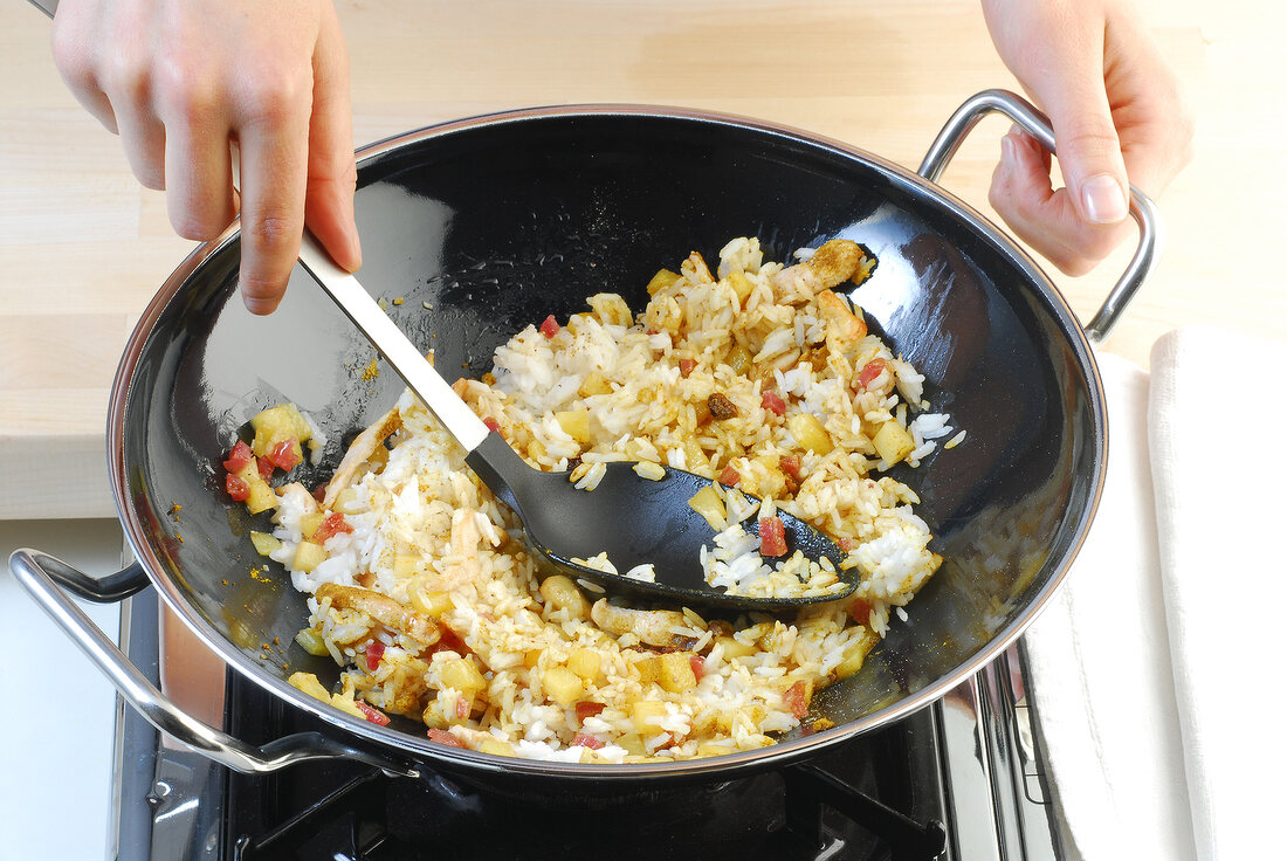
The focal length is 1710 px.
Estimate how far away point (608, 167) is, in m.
0.70
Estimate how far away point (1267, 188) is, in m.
0.86
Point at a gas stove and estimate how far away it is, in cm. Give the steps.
Pixel: (435, 813)
Edge pixels: (119, 775), (1046, 800)
Span in the image = √((1046 − 119)² + (800 − 775)²) = 927 px
Real span ≈ 32.9 cm
Depth = focal length × real span / span in the image = 1710 × 32.9 / 927 = 60.7 cm
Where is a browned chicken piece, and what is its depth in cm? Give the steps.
Pixel: (383, 611)
Edge pixels: (319, 586), (441, 634)
Span in the image = √((441 − 319)² + (634 − 586)²) = 131 px
Real span ≈ 4.7 cm
Depth = focal length × real span / span in the image = 1710 × 4.7 / 131 = 61.4 cm
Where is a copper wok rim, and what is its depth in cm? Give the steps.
Pixel: (578, 767)
Edge pixels: (123, 521), (1103, 435)
Span in the image = √((1103 − 123)² + (521 − 435)²) = 984 px
Real span ≈ 31.6 cm
Depth = focal length × real span / span in the image = 1710 × 31.6 / 984 = 54.9 cm
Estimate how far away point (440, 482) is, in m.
0.66
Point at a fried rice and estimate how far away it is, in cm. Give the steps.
Pixel: (589, 408)
Edge pixels: (295, 681), (917, 387)
Span in the image = √((917 − 295)² + (681 − 387)²) = 688 px
Real span ≈ 26.1 cm
Depth = focal length × real span / span in the image = 1710 × 26.1 / 688 = 64.9 cm
